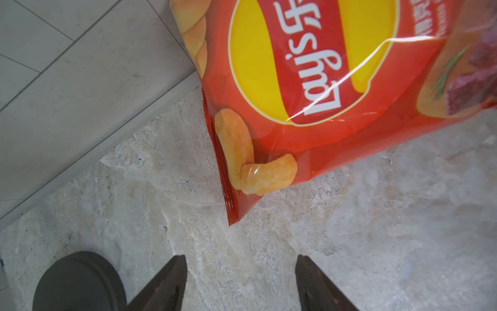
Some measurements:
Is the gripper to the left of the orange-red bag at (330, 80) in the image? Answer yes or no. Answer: yes
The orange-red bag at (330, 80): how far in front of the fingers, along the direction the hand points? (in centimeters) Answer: 4.0
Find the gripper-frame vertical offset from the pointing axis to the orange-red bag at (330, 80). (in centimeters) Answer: 8.3 up
